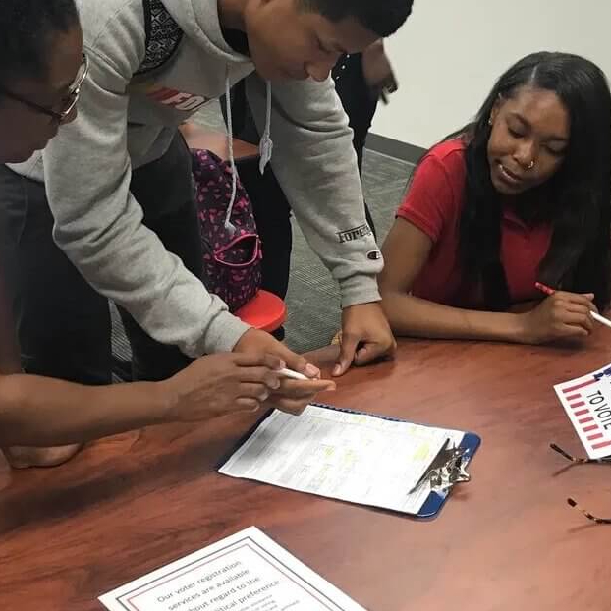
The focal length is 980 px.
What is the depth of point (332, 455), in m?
1.200
